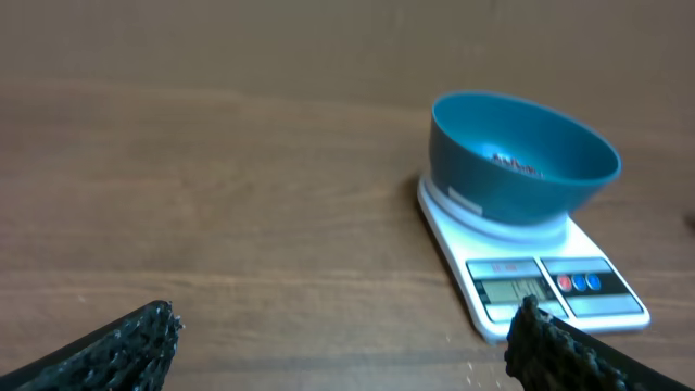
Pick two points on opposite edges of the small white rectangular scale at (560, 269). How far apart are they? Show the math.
Actual size ≈ 16.7 cm
Edge pixels: (445, 256), (649, 315)
Size in pixels = √((649 - 445)² + (315 - 256)²) = 212 px
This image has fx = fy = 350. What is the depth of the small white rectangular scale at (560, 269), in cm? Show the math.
Depth = focal length · actual size / size in pixels = 350 · 16.7 / 212 = 27.6 cm
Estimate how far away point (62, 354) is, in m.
0.064
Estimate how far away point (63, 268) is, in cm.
25.7
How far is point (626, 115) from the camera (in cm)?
67.7
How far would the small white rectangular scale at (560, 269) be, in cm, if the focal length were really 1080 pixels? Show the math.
Depth = focal length · actual size / size in pixels = 1080 · 16.7 / 212 = 85.1 cm
